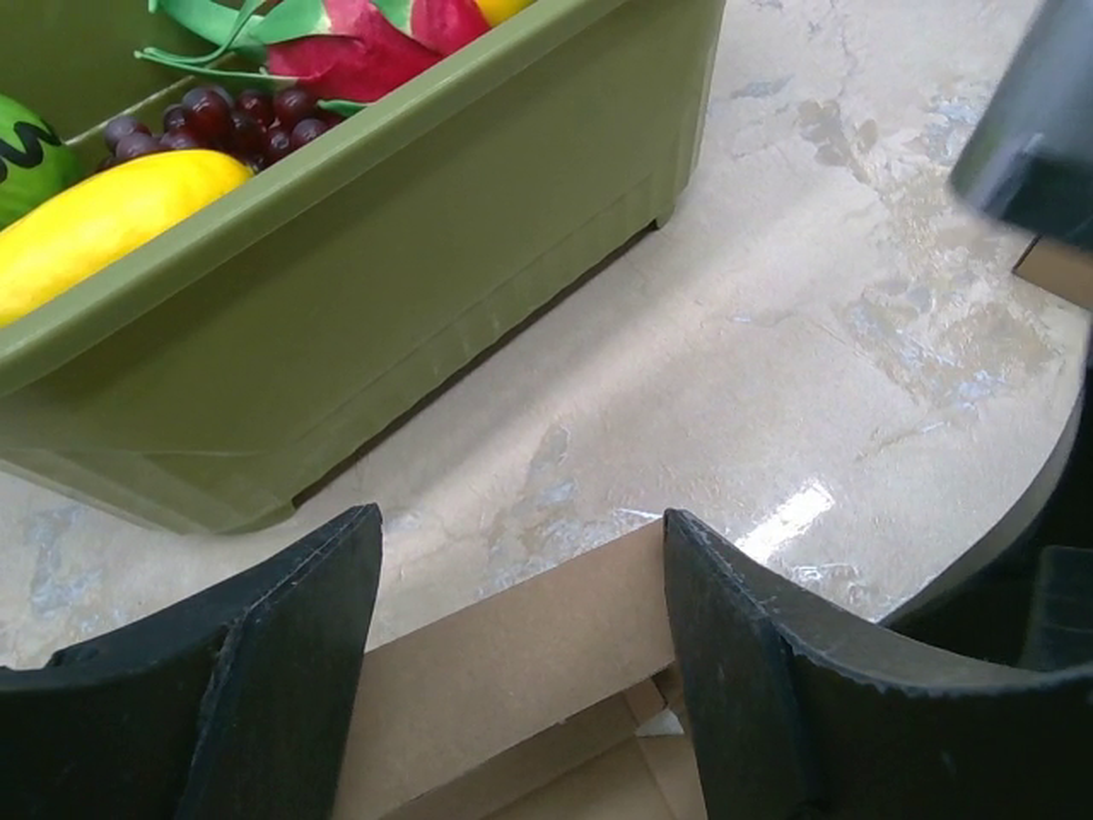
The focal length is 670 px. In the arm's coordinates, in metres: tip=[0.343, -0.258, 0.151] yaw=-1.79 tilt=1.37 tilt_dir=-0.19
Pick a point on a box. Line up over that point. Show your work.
Box: at (502, 713)
Spot straight below the gripper: (581, 648)
Gap right in the picture ≈ -0.003 m
Gap up in the picture ≈ -0.039 m
Picture right, in the arm's axes = (cos(yaw), sin(yaw)) = (cos(-1.79), sin(-1.79)) = (-0.217, -0.976)
Picture up, in the arm's axes = (-sin(yaw), cos(yaw)) = (0.976, -0.217)
Move = gap right × picture right + gap up × picture up = -0.003 × (-0.217, -0.976) + (-0.039) × (0.976, -0.217) = (-0.037, 0.011) m
Target = tip + move = (0.343, -0.258) + (-0.037, 0.011) = (0.306, -0.247) m
Distance to move = √((-0.037)² + 0.011²) = 0.039 m
Lined up before moving (within 0.02 m)? 0.039 ≥ 0.02, so no
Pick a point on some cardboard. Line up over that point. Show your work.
Cardboard: at (1052, 265)
Spot straight below the gripper: (581, 648)
Gap right in the picture ≈ 0.234 m
Gap up in the picture ≈ 0.168 m
Picture right, in the arm's axes = (cos(yaw), sin(yaw)) = (cos(-1.79), sin(-1.79)) = (-0.217, -0.976)
Picture up, in the arm's axes = (-sin(yaw), cos(yaw)) = (0.976, -0.217)
Move = gap right × picture right + gap up × picture up = 0.234 × (-0.217, -0.976) + 0.168 × (0.976, -0.217) = (0.113, -0.265) m
Target = tip + move = (0.343, -0.258) + (0.113, -0.265) = (0.456, -0.523) m
Distance to move = √(0.113² + (-0.265)²) = 0.288 m
Lined up before moving (within 0.02 m)? 0.288 ≥ 0.02, so no
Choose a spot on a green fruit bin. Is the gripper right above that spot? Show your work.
Green fruit bin: at (183, 392)
Spot straight below the gripper: (581, 648)
Gap right in the picture ≈ -0.108 m
Gap up in the picture ≈ 0.055 m
Picture right, in the arm's axes = (cos(yaw), sin(yaw)) = (cos(-1.79), sin(-1.79)) = (-0.217, -0.976)
Picture up, in the arm's axes = (-sin(yaw), cos(yaw)) = (0.976, -0.217)
Move = gap right × picture right + gap up × picture up = -0.108 × (-0.217, -0.976) + 0.055 × (0.976, -0.217) = (0.077, 0.093) m
Target = tip + move = (0.343, -0.258) + (0.077, 0.093) = (0.420, -0.165) m
Distance to move = √(0.077² + 0.093²) = 0.121 m
Lined up (within 0.02 m)? 0.121 ≥ 0.02, so no
